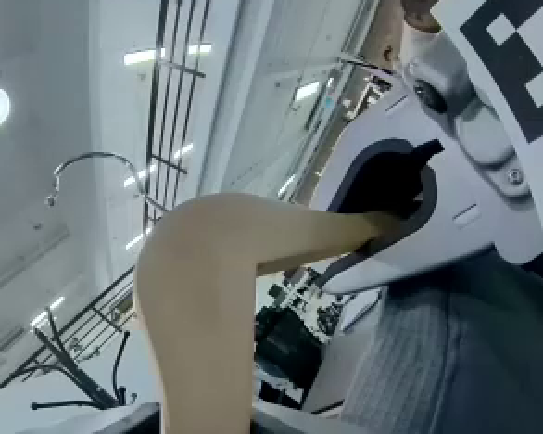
what depth is point (x=238, y=208) at
Use a full sentence. -> Looking through the camera, point (x=238, y=208) is about 12.2 cm away.
Let me know the depth of point (x=158, y=416). Use a full sentence. -> Along the camera's viewing axis, point (x=158, y=416) is 7.7 cm out.
Depth reading at point (x=430, y=93)? Use a full sentence. -> Point (x=430, y=93) has a depth from the camera of 11.9 cm.
Where along the depth axis is point (x=312, y=420), counting from the camera? Use a full sentence. -> In camera coordinates, point (x=312, y=420) has a depth of 8.1 cm.
Distance of point (x=443, y=140) from the lens? Use a full sentence. -> Looking through the camera, point (x=443, y=140) is about 13.0 cm away.
How much distance separates the camera from point (x=178, y=219)? Use a full sentence. -> The camera sees point (x=178, y=219) at a depth of 10.9 cm.
